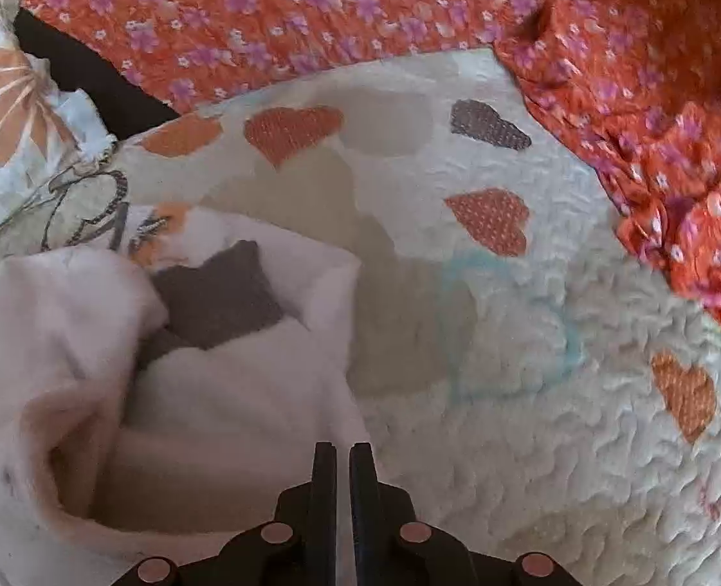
Judging from the image, how far is the heart-print quilt at column 567, row 422 from the small white fleece garment at column 163, row 395 in cm? 19.2 centimetres.
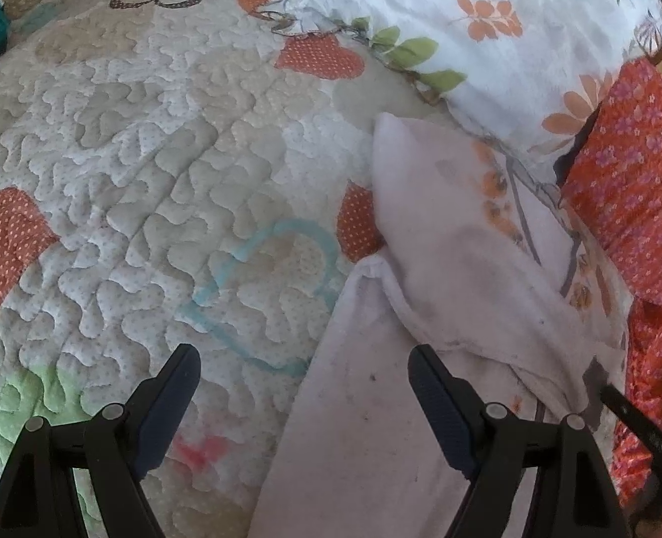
Judging from the image, how far is the heart-patterned quilt at column 119, row 169 from the point at column 370, row 49 in cm? 27.8 centimetres.
